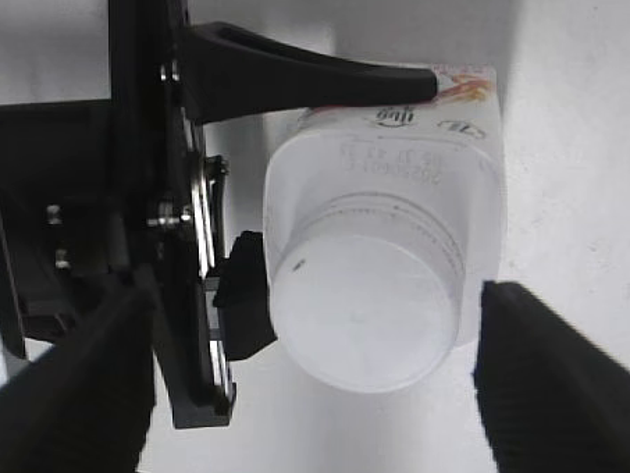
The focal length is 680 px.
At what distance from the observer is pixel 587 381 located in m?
0.09

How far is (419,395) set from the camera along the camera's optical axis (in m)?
0.29

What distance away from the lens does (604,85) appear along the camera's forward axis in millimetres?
220

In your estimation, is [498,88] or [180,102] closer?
[180,102]

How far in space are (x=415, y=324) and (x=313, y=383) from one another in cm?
17.9

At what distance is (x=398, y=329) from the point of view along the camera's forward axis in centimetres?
13.4

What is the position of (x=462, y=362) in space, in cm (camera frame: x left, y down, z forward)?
(-6.0, 5.1, 28.0)

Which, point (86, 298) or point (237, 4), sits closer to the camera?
point (86, 298)

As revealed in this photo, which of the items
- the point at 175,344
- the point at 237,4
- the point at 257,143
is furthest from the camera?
the point at 257,143

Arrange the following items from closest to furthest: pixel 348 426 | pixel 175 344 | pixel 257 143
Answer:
1. pixel 175 344
2. pixel 257 143
3. pixel 348 426

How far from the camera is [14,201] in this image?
176 mm

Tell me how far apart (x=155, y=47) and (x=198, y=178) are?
0.135 ft

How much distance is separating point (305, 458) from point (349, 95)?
0.20m

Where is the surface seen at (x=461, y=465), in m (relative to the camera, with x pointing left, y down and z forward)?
(-0.063, 0.099, 0.303)

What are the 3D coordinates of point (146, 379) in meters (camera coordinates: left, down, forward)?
(0.028, 0.024, 0.118)

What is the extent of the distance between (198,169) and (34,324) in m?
0.09

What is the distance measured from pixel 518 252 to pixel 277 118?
0.336 feet

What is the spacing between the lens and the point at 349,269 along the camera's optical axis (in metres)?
0.13

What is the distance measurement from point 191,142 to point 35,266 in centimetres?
5.3

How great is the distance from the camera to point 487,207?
14.7 cm

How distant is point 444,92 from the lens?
19.6 centimetres

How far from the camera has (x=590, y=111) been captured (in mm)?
225

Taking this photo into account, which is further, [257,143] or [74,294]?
[257,143]
